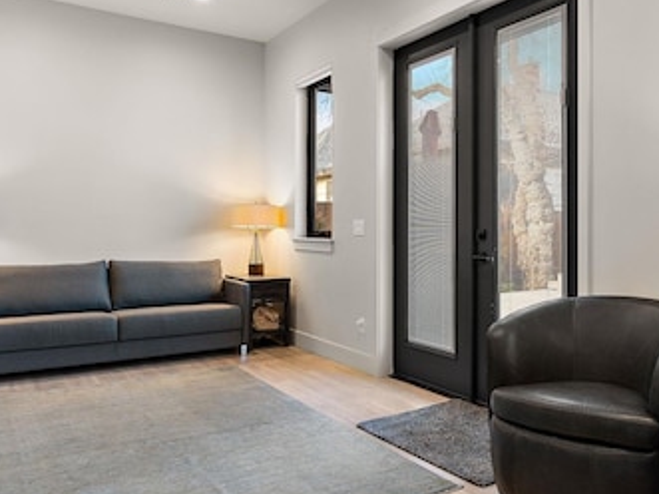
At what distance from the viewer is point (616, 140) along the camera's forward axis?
2631 mm

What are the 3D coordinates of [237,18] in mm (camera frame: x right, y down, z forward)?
(-794, -2083, 5834)

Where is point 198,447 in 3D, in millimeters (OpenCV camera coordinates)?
(-634, 1006, 3280)

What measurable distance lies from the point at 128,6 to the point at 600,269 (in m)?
4.75

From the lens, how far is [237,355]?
5.57 metres

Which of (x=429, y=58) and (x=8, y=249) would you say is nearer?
(x=429, y=58)

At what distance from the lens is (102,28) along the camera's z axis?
19.3 feet

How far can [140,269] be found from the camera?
5.68m

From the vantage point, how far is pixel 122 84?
19.6 ft

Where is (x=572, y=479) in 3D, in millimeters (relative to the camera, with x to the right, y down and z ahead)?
(839, 800, 2031)

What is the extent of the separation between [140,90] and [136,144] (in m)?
0.50

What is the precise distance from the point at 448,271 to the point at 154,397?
2088mm

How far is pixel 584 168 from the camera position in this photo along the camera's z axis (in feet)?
9.16

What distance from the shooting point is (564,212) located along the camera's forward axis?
3129 mm

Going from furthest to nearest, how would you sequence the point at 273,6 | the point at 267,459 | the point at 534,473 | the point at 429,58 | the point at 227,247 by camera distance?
1. the point at 227,247
2. the point at 273,6
3. the point at 429,58
4. the point at 267,459
5. the point at 534,473

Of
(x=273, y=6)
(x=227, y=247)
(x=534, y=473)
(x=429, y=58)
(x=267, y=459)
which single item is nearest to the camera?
(x=534, y=473)

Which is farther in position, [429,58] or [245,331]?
[245,331]

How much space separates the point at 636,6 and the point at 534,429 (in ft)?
6.09

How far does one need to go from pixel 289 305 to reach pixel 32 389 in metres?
2.13

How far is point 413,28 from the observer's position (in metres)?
4.10

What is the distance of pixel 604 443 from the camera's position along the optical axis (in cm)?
195

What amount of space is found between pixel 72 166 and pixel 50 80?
737mm

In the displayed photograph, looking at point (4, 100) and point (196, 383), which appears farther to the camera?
point (4, 100)
